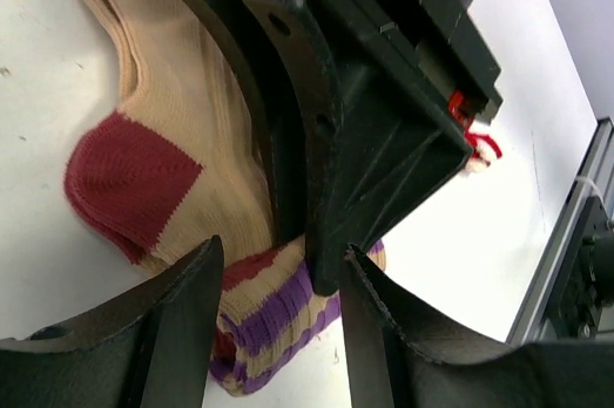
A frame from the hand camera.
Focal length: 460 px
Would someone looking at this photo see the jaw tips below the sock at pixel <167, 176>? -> yes
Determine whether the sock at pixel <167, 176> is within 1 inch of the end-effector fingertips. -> no
